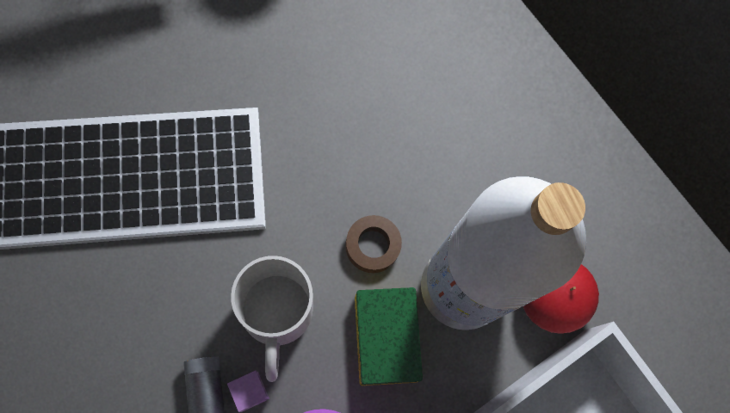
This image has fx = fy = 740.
From the camera's viewpoint, the farther of the block at column 248, row 391 and the bottle at column 506, row 252 is the block.
Measured from the camera, the sponge at column 387, row 336 is 706 mm away.
Looking through the camera, the point at column 177, row 282 is about 740 mm away.
